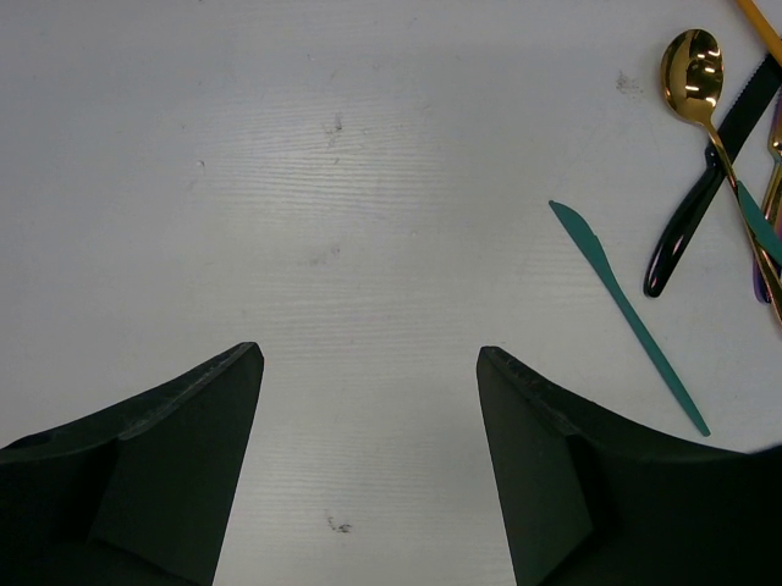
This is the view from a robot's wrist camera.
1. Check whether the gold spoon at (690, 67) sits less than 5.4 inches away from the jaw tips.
no
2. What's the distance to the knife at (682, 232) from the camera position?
12.3 inches
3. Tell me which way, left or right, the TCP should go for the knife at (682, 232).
right
